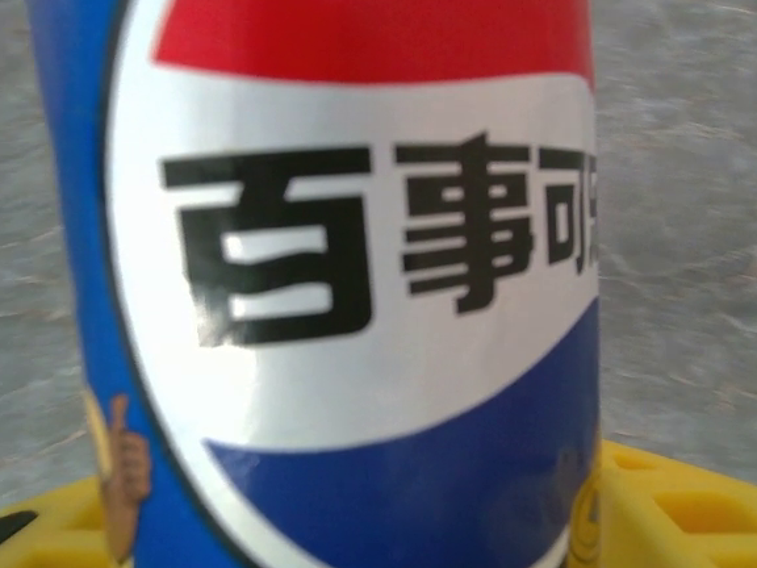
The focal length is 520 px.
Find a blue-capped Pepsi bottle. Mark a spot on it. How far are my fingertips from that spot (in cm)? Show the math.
Where the fingertips would meet: pixel (420, 458), depth ≈ 9.3 cm
Blue-capped Pepsi bottle: pixel (326, 158), depth ≈ 5.0 cm
Forward = object depth - fingertip depth = 5.0 - 9.3 = -4.3 cm
Right of the fingertips ≈ -0.9 cm
Down from the fingertips ≈ -4.6 cm
Total distance = sqrt(forward^2 + right^2 + down^2) = sqrt((-4.3)^2 + (-0.9)^2 + (-4.6)^2) = 6.4 cm
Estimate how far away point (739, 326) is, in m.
0.197
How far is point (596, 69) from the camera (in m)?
0.245
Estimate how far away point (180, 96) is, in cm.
4.8
